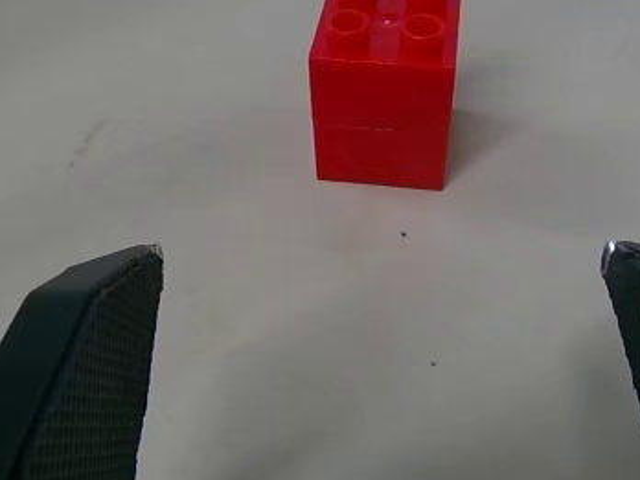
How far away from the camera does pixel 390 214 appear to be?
166 millimetres

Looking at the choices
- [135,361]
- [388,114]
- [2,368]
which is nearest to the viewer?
[2,368]

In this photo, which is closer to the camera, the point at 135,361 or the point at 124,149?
the point at 135,361

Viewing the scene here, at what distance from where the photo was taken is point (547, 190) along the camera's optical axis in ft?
0.556

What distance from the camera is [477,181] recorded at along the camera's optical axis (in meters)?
0.172

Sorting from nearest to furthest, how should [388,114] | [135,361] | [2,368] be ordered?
[2,368], [135,361], [388,114]

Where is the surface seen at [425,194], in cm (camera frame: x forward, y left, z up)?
(17.0, -2.5, 1.1)

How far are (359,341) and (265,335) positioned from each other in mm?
18

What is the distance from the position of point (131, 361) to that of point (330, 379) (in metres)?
0.057

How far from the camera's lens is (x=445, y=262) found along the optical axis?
15.7 centimetres

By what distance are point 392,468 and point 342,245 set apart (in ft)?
0.175

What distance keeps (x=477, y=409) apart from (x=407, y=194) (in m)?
0.057

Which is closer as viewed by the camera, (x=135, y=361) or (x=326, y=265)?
(x=135, y=361)

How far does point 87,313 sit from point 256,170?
4.22 inches

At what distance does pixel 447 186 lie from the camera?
0.561ft

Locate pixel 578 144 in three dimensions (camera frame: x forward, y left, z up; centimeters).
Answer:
(17.8, -6.4, 2.4)

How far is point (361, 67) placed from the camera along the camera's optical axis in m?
0.146

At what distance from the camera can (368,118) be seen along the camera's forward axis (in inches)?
6.11

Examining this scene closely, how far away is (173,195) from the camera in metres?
0.173

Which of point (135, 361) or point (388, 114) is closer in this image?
point (135, 361)

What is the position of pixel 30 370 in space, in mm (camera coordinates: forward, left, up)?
(66, 26, -12)

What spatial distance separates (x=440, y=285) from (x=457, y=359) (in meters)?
0.019

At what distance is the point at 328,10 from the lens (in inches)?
6.11
